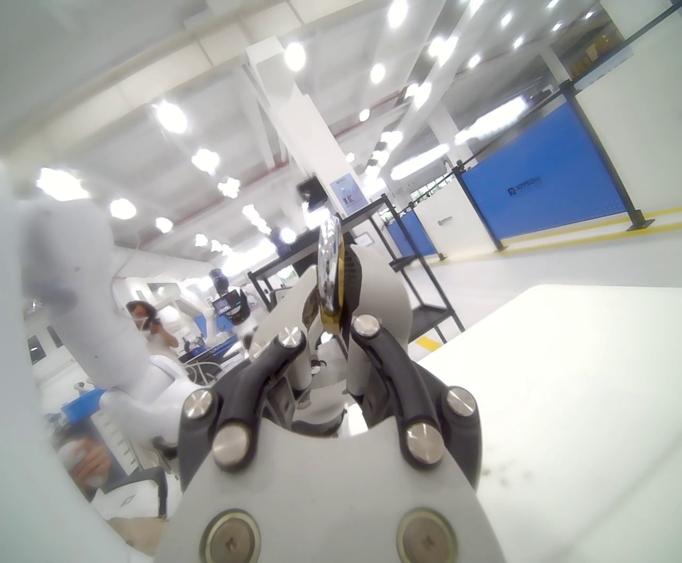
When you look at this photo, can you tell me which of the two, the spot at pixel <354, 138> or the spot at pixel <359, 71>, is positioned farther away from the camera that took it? the spot at pixel <354, 138>
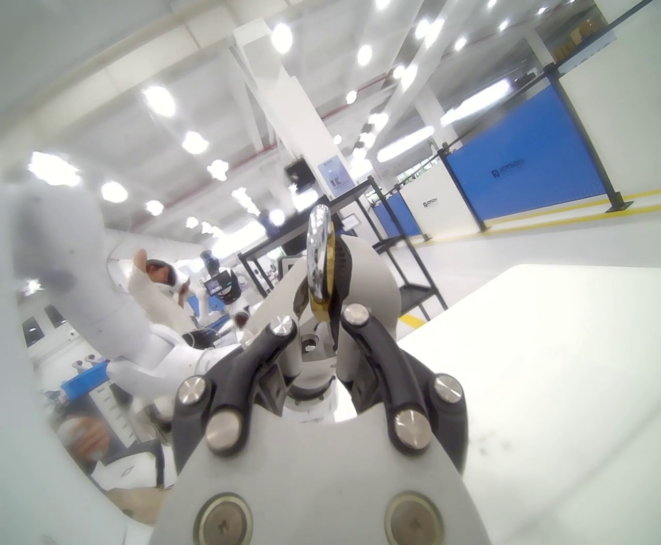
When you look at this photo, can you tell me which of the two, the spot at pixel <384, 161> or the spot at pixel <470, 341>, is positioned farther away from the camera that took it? the spot at pixel <384, 161>
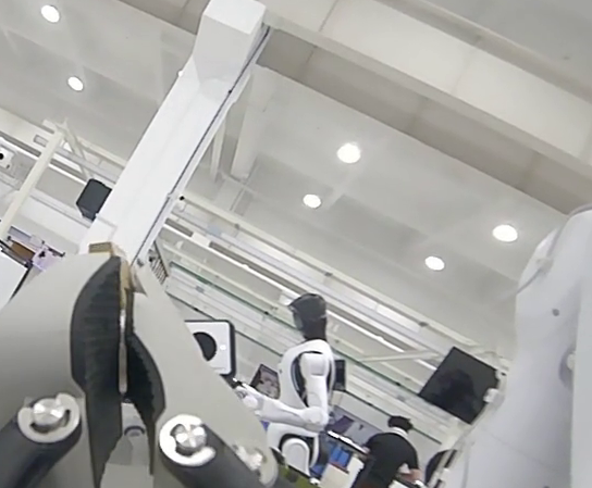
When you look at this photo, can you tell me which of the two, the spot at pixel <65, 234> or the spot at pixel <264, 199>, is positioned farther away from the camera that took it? the spot at pixel <264, 199>
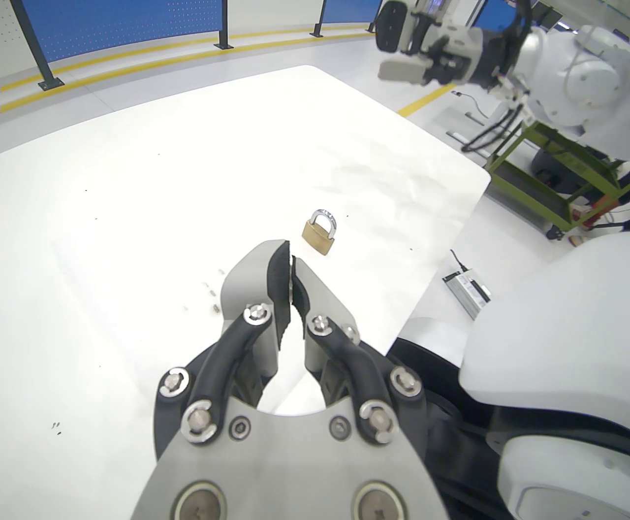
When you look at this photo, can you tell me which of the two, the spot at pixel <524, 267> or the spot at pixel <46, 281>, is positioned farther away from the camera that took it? the spot at pixel <524, 267>
